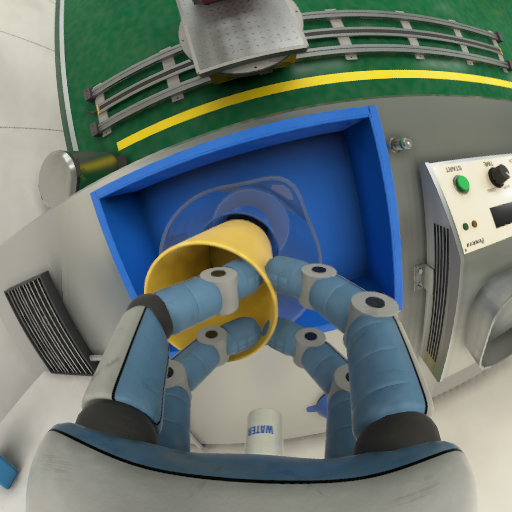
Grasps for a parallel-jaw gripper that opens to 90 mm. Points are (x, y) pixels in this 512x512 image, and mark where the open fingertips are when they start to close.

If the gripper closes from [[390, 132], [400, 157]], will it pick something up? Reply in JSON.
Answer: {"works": true}

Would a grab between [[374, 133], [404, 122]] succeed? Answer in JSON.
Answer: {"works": false, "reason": "misses"}

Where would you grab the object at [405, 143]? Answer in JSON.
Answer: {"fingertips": [[379, 136], [414, 152]]}

